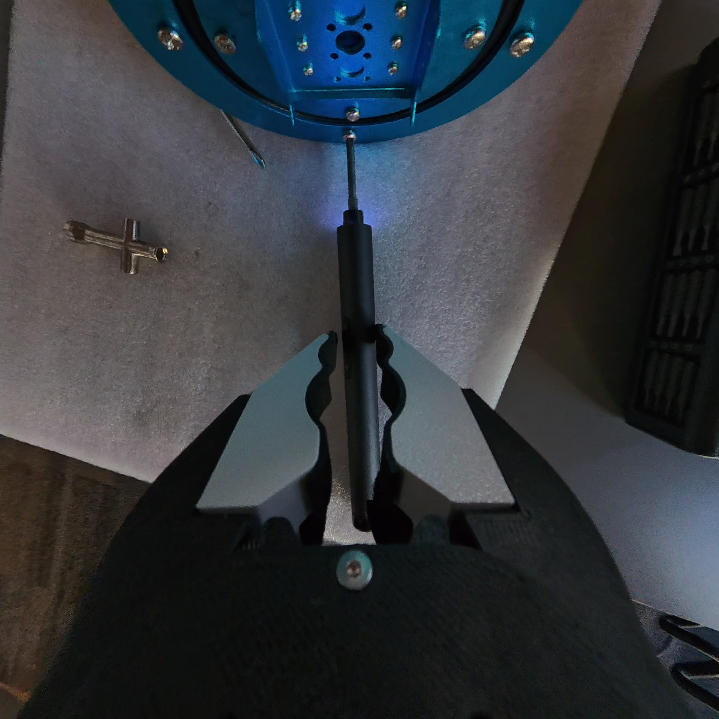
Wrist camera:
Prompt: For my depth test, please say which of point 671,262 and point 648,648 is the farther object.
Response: Looks like point 671,262.

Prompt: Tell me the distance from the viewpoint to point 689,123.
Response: 13.3 centimetres from the camera.

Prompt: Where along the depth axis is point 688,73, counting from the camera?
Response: It's about 13.4 centimetres away.

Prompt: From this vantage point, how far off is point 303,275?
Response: Looks like 15.4 centimetres.

